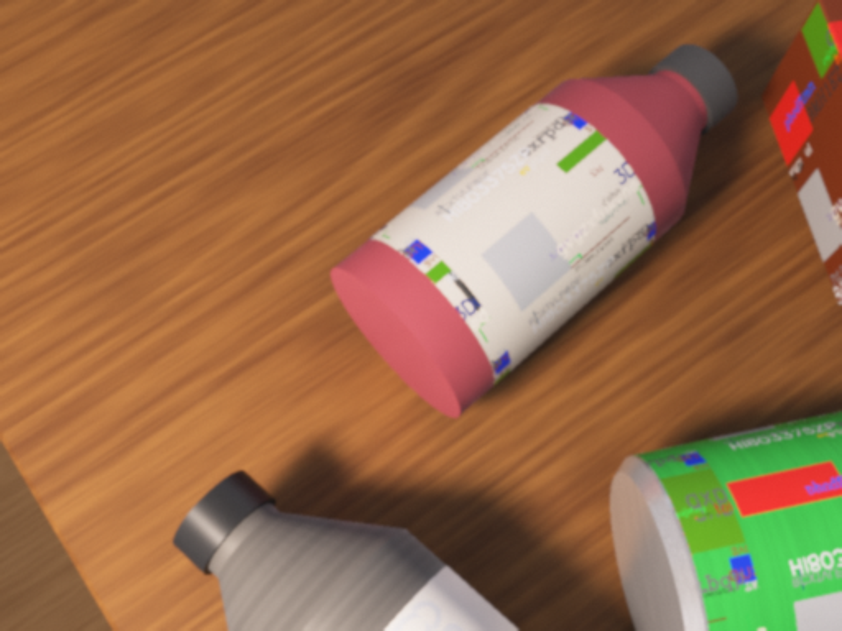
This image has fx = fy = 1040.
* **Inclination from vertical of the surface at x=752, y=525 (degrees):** 78
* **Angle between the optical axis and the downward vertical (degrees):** 20
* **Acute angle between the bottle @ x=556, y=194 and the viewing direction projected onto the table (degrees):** 47
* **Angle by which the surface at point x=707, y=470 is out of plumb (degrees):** 49
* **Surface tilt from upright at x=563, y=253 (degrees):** 51
